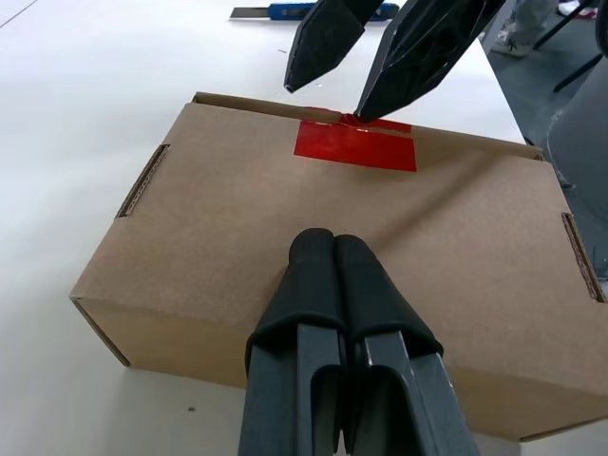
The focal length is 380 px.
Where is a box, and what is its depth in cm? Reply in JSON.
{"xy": [469, 230], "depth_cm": 11.8}
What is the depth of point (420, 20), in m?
0.11
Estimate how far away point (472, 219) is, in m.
0.12
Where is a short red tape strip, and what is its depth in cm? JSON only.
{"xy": [340, 142], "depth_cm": 14.2}
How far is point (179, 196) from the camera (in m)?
0.12
